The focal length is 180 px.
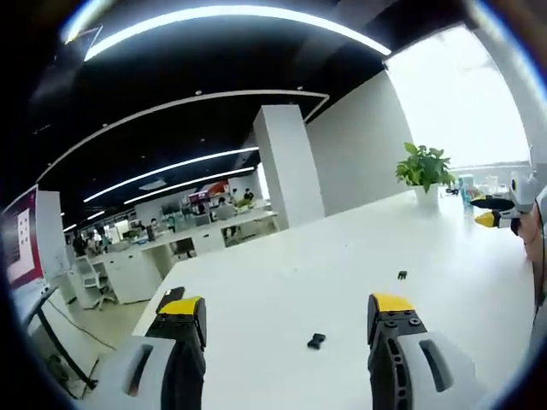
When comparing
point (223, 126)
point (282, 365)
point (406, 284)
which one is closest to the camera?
point (282, 365)

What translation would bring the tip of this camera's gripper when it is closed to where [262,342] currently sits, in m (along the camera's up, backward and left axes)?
(-0.163, -0.122, 0.029)

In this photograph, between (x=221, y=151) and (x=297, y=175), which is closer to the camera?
(x=297, y=175)

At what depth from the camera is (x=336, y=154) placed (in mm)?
3097

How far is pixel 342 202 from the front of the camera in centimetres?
326.7

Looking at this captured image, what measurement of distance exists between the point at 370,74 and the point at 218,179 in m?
4.275

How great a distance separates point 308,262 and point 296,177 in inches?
94.57

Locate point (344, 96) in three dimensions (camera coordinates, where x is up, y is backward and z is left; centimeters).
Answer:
(198.1, -243.4, -104.7)

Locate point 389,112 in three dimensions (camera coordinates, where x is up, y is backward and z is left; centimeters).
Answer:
(137.7, -182.0, -144.4)

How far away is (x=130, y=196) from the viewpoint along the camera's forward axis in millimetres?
3848

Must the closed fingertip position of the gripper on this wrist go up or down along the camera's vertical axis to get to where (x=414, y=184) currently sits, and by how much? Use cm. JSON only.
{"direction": "up", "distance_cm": 21.4}

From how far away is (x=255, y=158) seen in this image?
479.0cm

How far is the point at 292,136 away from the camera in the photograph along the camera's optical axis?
276.3 cm

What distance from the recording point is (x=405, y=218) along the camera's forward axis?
27.38 inches

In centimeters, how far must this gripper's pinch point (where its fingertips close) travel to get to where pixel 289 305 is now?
26.3

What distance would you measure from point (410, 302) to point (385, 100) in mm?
2596

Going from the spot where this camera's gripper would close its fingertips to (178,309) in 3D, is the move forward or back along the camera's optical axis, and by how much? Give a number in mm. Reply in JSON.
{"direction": "back", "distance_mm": 41}

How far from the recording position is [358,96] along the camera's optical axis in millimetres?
2179

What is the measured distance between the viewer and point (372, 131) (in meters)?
2.213

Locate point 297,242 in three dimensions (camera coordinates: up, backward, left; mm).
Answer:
(-122, -800, -72)

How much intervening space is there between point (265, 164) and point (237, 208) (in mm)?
1665

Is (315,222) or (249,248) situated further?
(315,222)

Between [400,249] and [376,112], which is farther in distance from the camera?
[376,112]

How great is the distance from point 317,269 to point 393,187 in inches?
90.10

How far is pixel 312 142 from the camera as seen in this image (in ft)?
12.040

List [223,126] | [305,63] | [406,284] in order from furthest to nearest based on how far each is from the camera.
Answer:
[223,126], [305,63], [406,284]

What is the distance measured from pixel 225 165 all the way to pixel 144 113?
2.954 m
